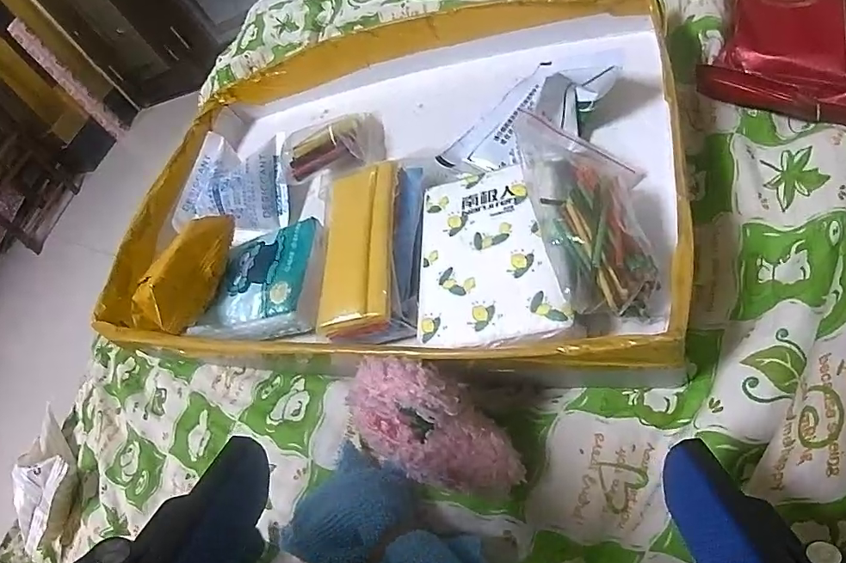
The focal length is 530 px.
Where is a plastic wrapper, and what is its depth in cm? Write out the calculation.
Location: (581, 187)
Endpoints: (537, 221), (632, 202)
Size in the image = √((632 - 537)² + (221 - 202)²) = 97 px
Actual size ≈ 3.3 cm
Depth = focal length · actual size / size in the image = 530 · 3.3 / 97 = 18.0 cm
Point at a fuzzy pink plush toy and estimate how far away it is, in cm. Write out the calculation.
Location: (418, 420)
Endpoints: (354, 380), (519, 483)
Size in the image = √((519 - 354)² + (483 - 380)²) = 195 px
Actual size ≈ 5.8 cm
Depth = focal length · actual size / size in the image = 530 · 5.8 / 195 = 15.8 cm
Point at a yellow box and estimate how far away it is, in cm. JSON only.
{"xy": [418, 47], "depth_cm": 27.5}
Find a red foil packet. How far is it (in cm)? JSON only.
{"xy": [791, 56], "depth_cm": 17.3}
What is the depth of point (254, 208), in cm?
27.0
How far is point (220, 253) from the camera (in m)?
0.237
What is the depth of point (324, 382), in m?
0.209
